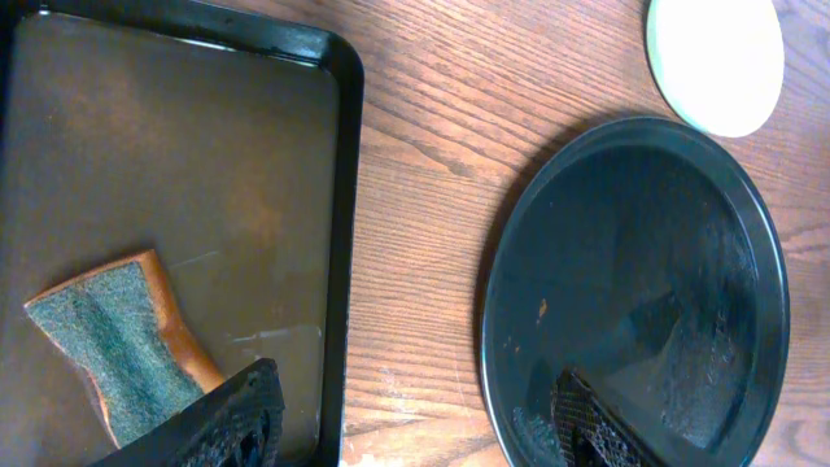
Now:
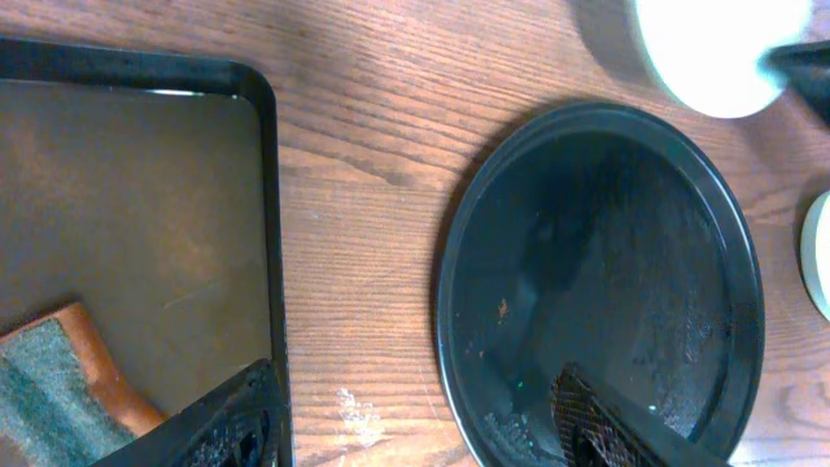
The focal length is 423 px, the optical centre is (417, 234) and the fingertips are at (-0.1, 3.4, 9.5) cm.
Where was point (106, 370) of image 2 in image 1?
[173, 318]
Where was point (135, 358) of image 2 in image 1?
[198, 310]
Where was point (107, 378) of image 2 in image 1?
[173, 326]
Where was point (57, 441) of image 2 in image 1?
[127, 379]
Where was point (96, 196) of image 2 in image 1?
[179, 149]
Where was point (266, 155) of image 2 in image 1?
[343, 129]
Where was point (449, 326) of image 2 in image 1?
[491, 318]
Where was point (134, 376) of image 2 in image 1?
[196, 327]
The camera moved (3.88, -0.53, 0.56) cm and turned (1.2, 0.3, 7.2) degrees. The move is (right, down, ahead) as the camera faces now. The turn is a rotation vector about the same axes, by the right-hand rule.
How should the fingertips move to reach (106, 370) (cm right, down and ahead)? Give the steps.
Match in image 1: (173, 318)
Lens distortion: small
Corrected for the turn = (173, 318) rotated by (-1.2, -0.3, -7.2) degrees = (182, 358)
Disparity in x = 182 − 106 = 76 px
Pixels from centre = 182 − 417 = -235 px
Depth = (focal length × move right − pixels from centre × move ahead) / disparity = (423 × 3.88 − (-235) × 0.56) / 76 = (1641.24 − (-131.6)) / 76 = 1772.84 / 76 = 23.3 cm
Right of the camera ≈ -17.4 cm
Down from the camera ≈ 7.6 cm
From the fingertips = (right, down, depth) − fingertips = (-17.4, 7.6, 23.3) − (-0.1, 3.4, 9.5) = (-17.3, 4.2, 13.8) cm
Would closing now pinch that exact spot? no
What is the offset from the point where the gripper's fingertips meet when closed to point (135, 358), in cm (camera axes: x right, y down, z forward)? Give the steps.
Match in image 1: (198, 310)
Lens distortion: small
Corrected for the turn = (198, 310) rotated by (-1.2, -0.3, -7.2) degrees = (206, 347)
Disparity in x = 206 − 135 = 71 px
Pixels from centre = 206 − 417 = -211 px
Depth = (focal length × move right − pixels from centre × move ahead) / disparity = (423 × 3.88 − (-211) × 0.56) / 71 = (1641.24 − (-118.16)) / 71 = 1759.4 / 71 = 24.8 cm
Right of the camera ≈ -16.8 cm
Down from the camera ≈ 7.4 cm
From the fingertips = (right, down, depth) − fingertips = (-16.8, 7.4, 24.8) − (-0.1, 3.4, 9.5) = (-16.7, 4.0, 15.3) cm
Would closing now pinch that exact spot? no
